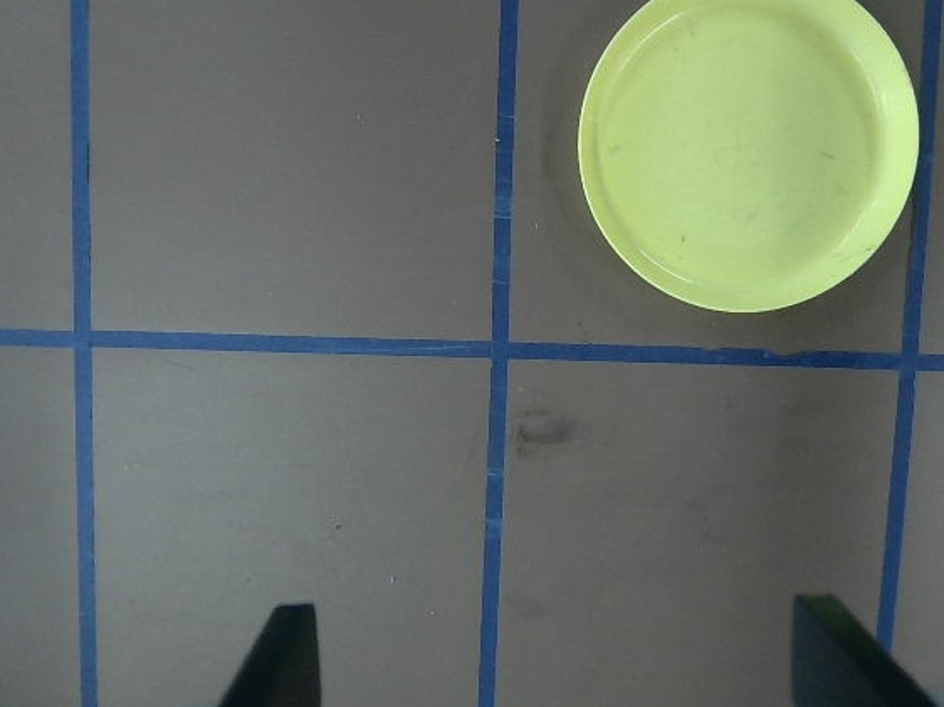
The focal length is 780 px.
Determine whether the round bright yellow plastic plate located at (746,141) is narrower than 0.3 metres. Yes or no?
yes
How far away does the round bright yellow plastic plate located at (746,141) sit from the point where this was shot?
about 0.434 metres
